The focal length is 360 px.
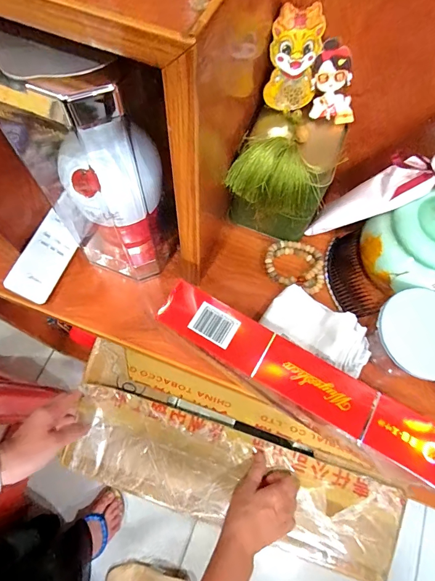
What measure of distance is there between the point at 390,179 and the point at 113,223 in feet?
0.950

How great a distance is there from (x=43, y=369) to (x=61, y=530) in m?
0.436

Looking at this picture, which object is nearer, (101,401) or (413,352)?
(413,352)

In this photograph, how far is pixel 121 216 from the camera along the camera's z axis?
0.343 m

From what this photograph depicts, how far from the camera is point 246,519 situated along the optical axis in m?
0.406

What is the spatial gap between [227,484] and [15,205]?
438 millimetres

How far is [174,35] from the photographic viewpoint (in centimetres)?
17.3

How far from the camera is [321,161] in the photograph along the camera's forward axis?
0.407 meters

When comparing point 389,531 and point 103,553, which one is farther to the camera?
point 103,553

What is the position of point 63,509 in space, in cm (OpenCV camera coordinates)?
(-40.1, 56.9, 93.8)

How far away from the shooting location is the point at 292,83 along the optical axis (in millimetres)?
350

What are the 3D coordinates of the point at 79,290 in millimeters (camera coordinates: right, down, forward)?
(-168, 0, 440)

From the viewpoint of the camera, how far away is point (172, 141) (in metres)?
0.240

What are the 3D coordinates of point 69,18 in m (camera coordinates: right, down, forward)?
(-0.075, -0.138, 0.184)

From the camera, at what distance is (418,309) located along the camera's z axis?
1.230 feet

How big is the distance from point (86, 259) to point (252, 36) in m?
0.301

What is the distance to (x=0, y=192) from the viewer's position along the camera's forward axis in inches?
15.21

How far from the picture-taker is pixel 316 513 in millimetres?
471

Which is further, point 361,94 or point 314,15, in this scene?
point 361,94

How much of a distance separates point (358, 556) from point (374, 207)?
0.435 meters

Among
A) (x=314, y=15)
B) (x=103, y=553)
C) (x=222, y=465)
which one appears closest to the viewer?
(x=314, y=15)

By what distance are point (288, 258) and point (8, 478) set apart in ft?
1.329

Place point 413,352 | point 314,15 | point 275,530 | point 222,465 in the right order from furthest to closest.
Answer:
point 222,465 → point 275,530 → point 413,352 → point 314,15
